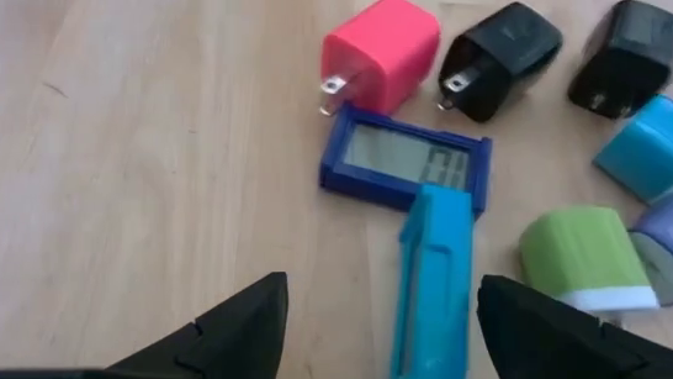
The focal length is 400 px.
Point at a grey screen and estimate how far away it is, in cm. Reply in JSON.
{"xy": [408, 158], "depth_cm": 15.4}
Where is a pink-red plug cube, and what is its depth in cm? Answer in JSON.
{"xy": [380, 51], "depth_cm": 15.0}
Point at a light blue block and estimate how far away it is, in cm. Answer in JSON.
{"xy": [663, 146], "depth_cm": 14.8}
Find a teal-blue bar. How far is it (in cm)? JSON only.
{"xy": [432, 298], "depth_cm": 10.9}
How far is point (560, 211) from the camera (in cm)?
13.2
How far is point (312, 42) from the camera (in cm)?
19.7
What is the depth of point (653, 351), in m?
0.064
